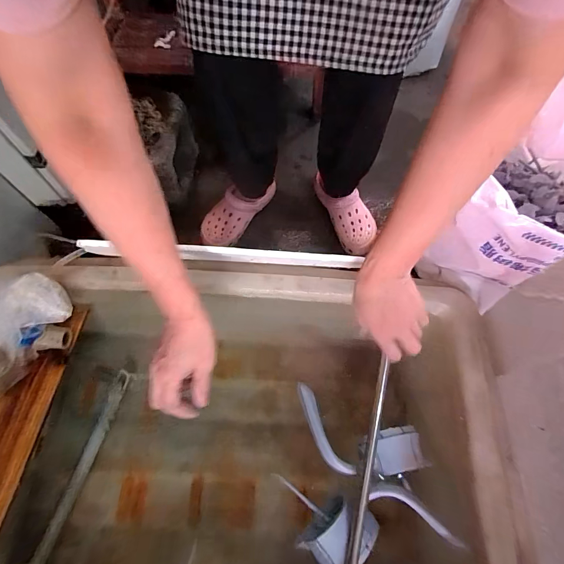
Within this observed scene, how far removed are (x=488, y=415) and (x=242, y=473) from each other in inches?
16.48

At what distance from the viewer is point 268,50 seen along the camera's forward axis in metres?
0.46

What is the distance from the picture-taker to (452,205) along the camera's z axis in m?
0.34

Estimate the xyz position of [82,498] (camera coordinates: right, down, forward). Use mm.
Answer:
(-336, 365, 585)

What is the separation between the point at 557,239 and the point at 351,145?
38.7 centimetres

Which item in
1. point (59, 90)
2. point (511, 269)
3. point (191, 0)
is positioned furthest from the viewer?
point (511, 269)

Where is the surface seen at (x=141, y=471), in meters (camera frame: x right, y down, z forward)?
(-0.249, 0.337, 0.618)

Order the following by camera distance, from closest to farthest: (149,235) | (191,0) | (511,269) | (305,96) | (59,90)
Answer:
(59,90) < (149,235) < (191,0) < (511,269) < (305,96)

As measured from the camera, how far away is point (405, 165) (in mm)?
1117

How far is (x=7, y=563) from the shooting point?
20.75 inches

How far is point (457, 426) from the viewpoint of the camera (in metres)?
0.51

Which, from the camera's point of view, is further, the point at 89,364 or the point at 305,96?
the point at 305,96

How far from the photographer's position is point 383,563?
0.57m

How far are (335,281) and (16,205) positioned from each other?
24.75 inches

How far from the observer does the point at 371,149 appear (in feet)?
2.17

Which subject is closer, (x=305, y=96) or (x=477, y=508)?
(x=477, y=508)

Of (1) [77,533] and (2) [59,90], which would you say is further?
(1) [77,533]

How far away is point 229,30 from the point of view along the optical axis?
0.44 m

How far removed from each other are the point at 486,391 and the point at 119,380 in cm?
62.3

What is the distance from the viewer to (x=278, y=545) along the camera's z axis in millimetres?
570

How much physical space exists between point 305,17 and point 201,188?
554 mm

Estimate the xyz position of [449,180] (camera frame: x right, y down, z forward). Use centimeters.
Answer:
(15.7, -9.5, 32.7)

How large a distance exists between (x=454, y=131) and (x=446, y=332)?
33.9 centimetres
